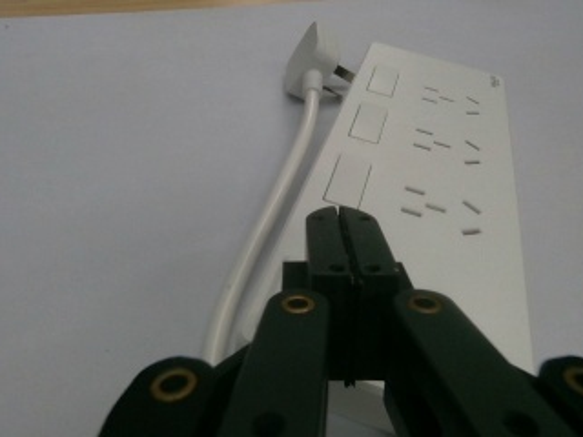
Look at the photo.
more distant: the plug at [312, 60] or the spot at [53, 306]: The plug at [312, 60]
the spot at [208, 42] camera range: 0.275 meters
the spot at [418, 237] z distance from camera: 0.143 meters
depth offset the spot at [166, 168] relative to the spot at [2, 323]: 0.057 meters
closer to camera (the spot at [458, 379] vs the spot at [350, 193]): The spot at [458, 379]
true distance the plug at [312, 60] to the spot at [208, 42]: 0.096 meters
